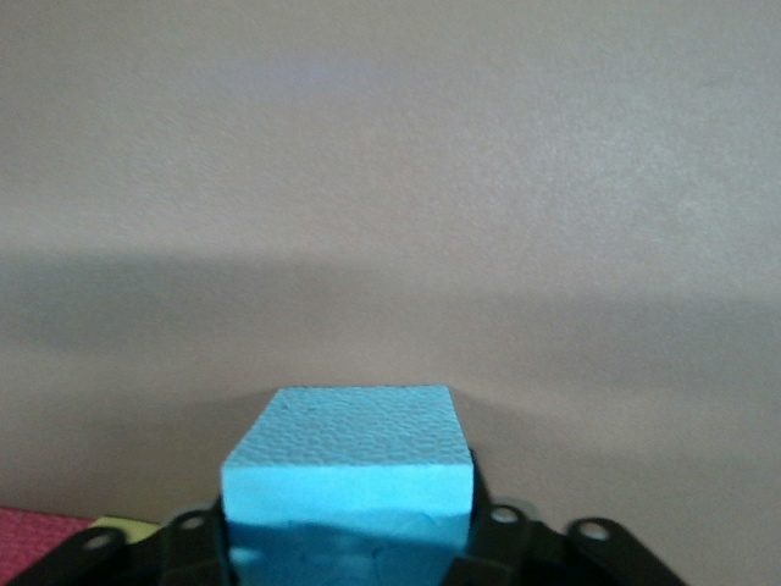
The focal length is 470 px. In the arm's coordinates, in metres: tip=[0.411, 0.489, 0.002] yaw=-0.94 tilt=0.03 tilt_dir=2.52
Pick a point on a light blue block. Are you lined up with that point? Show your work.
Light blue block: pixel (348, 481)
Where the gripper would land: (362, 466)
Offset right in the image ~ 0.002 m
Offset up in the image ~ 0.023 m (measured parallel to the ground, though from here the point appears below the landing spot)
Image right, in the arm's axes = (cos(yaw), sin(yaw)) = (cos(-0.94), sin(-0.94)) = (0.590, -0.808)
Image up, in the arm's axes = (-sin(yaw), cos(yaw)) = (0.808, 0.590)
Move = offset right * image right + offset up * image up = 0.002 * (0.590, -0.808) + 0.023 * (0.808, 0.590) = (0.020, 0.012) m
Goal = tip + move = (0.411, 0.489) + (0.020, 0.012) = (0.431, 0.501) m
Distance to move = sqrt(0.020**2 + 0.012**2) = 0.023 m
Lined up (within 0.02 m)? 0.023 >= 0.02, so no
